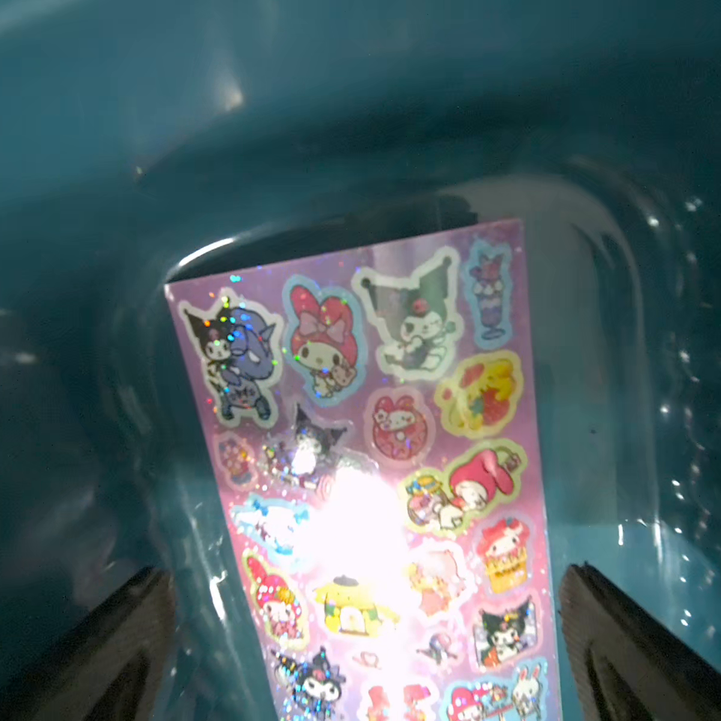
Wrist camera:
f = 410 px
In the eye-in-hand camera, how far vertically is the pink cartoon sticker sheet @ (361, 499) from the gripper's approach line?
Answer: 0.6 centimeters up
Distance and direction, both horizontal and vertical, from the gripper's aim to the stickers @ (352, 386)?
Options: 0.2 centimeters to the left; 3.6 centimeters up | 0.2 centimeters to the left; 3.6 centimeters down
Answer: 0.2 centimeters to the left; 3.6 centimeters up
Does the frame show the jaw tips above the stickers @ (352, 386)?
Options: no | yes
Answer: no
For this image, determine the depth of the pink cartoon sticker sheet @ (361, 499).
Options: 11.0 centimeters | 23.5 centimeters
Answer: 11.0 centimeters
